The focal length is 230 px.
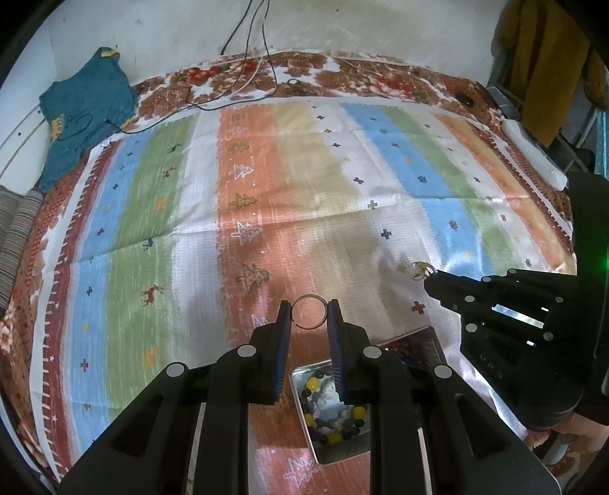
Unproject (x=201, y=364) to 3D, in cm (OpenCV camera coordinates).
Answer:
(-11.4, 12.1, 20.9)

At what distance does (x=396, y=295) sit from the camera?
0.276 meters

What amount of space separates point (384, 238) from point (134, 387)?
1.251 feet

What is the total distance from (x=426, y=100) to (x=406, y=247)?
2.341 ft

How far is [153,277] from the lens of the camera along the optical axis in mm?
257

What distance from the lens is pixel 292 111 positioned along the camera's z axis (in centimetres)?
49.2

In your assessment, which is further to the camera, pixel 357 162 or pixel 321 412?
pixel 357 162

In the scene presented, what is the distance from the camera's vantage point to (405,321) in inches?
10.17

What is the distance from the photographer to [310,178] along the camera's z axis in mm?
371

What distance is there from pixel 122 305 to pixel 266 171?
1.003 ft

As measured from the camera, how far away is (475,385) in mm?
201

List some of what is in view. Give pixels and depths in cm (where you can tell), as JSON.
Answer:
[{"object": "earring", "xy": [421, 269]}, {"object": "teal garment", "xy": [83, 110]}, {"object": "open metal tin", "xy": [300, 377], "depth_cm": 20.9}, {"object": "thin silver ring-shaped bangle", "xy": [310, 298]}]

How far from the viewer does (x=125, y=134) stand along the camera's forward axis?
441 millimetres

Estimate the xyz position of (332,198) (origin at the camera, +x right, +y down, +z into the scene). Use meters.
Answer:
(0.037, -0.080, 0.349)

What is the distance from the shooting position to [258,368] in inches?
2.86

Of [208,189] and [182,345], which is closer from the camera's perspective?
[182,345]

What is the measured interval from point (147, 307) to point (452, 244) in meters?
0.447

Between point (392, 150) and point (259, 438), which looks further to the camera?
point (392, 150)
